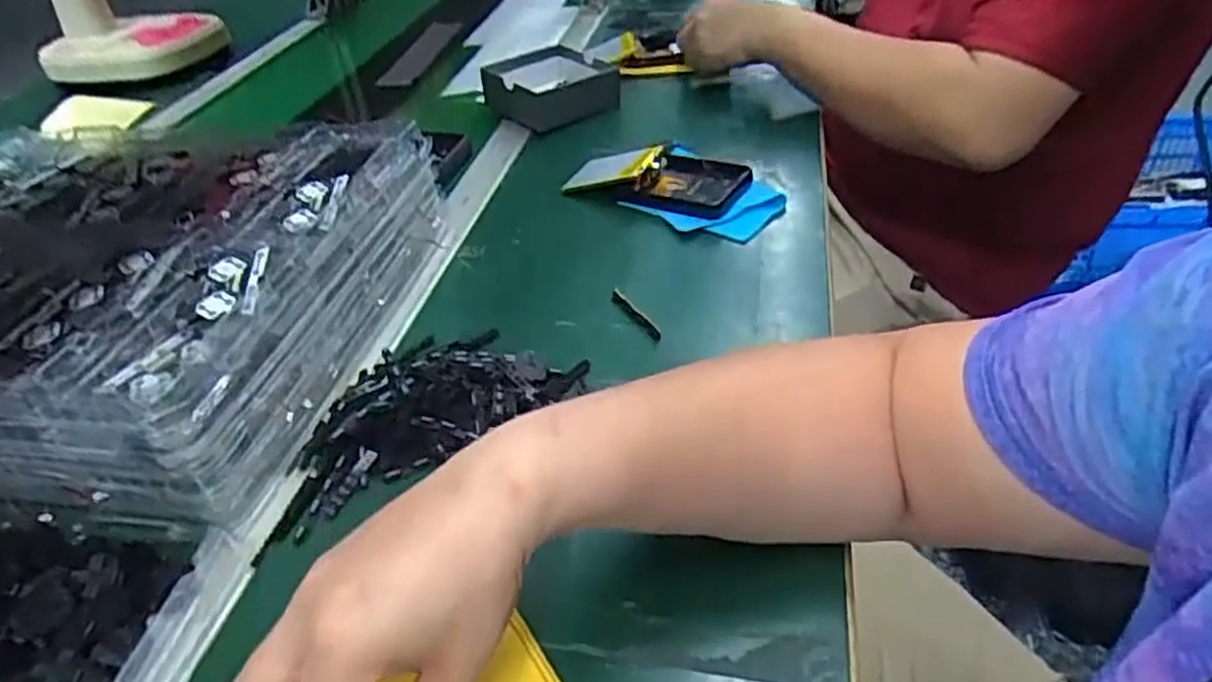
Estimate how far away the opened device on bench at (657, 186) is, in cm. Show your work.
Opposite edges: (583, 164), (741, 192)
Real size: about 14.3 cm
Size in the image = sqrt((741 - 583)^2 + (192 - 164)^2) = 160 px
Focal length: about 770 px
Distance = focal length * real size / size in the image = 770 * 14.3 / 160 = 68.8 cm
